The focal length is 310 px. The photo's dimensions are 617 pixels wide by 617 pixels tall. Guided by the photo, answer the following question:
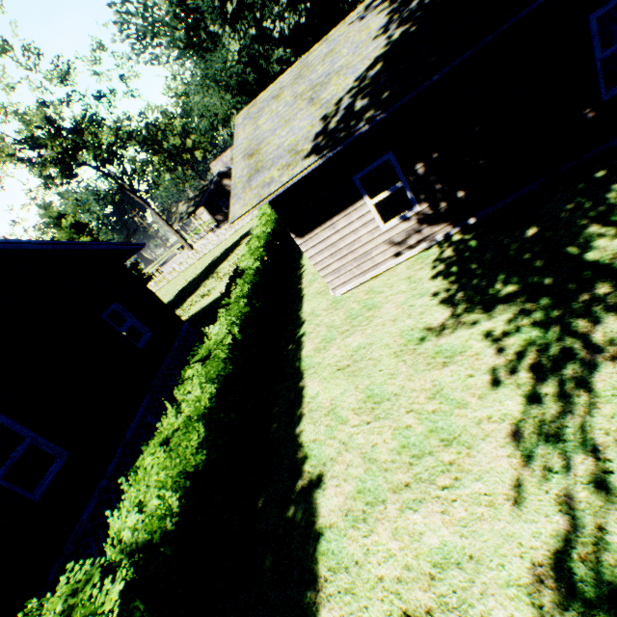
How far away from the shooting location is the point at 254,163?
7.86 m

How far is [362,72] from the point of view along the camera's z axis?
6.91m

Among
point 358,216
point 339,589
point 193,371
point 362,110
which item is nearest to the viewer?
point 339,589

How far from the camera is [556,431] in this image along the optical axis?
11.8ft

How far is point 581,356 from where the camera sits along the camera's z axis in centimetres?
403

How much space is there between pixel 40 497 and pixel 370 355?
6961mm

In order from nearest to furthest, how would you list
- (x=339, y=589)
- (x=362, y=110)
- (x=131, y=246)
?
(x=339, y=589), (x=362, y=110), (x=131, y=246)

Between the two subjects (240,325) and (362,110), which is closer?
(362,110)

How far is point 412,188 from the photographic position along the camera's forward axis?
295 inches

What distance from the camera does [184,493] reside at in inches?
172

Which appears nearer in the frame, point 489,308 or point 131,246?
point 489,308

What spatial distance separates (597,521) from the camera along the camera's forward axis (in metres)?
2.88

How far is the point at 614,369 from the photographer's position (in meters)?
3.70

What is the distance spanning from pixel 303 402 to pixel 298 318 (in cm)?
357

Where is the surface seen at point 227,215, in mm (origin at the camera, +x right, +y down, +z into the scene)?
(-11751, -13420, 44500)

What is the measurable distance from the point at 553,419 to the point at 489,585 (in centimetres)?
193

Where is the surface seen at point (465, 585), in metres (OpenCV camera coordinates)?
(1.57, 2.77, 3.08)

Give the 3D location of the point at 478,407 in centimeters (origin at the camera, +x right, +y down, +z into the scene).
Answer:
(239, 139, 432)

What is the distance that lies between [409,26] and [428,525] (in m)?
9.31

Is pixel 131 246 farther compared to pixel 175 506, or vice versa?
pixel 131 246

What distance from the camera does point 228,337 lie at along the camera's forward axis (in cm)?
723

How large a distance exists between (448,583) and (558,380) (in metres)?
2.73

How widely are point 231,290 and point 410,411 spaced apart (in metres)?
7.08
